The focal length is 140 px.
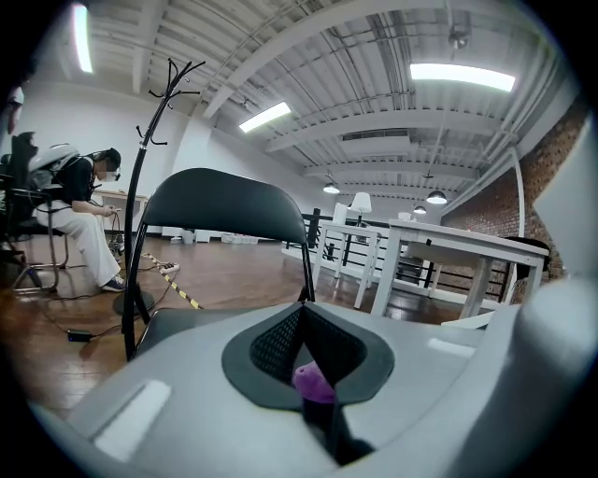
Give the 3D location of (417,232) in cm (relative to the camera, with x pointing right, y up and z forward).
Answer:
(49.3, 1.1, 49.1)

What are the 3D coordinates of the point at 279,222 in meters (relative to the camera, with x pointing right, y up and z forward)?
(-0.058, 0.038, 0.412)

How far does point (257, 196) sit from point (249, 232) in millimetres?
114

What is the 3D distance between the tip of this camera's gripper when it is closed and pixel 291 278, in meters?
1.73

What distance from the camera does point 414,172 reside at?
3.05 meters

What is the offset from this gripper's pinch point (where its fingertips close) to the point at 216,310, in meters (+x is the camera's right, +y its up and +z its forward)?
(-0.236, -0.153, 0.218)

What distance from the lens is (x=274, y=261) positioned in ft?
7.93

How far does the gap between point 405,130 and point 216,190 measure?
346.4 centimetres

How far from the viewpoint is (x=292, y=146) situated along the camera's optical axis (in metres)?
3.61

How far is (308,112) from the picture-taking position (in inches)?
91.75

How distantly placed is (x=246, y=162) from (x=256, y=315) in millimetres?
3911

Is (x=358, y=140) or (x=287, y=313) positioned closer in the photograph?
(x=287, y=313)

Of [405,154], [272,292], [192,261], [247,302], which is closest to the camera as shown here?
[247,302]

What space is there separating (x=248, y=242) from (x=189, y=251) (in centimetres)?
177.0

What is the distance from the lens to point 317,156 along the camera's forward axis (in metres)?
4.01

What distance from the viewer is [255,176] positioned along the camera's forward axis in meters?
3.52

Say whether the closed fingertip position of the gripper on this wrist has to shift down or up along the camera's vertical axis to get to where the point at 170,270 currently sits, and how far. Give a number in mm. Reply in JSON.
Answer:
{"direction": "down", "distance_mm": 300}

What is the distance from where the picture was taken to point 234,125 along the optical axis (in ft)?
9.01

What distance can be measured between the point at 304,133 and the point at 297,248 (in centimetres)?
272.8

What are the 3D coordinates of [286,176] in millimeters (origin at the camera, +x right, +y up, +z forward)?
(-412, 1863, 4265)

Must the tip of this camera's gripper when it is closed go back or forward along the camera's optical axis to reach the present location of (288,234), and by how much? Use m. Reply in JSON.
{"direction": "forward", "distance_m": 0.306}

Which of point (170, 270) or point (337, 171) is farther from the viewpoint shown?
point (337, 171)

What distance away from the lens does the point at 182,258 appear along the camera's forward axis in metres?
1.56

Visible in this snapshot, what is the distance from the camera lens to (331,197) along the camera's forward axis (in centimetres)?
522.7

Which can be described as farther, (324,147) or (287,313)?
(324,147)

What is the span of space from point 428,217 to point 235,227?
622.3 cm

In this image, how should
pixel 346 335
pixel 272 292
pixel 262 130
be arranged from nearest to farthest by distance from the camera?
pixel 346 335 → pixel 272 292 → pixel 262 130
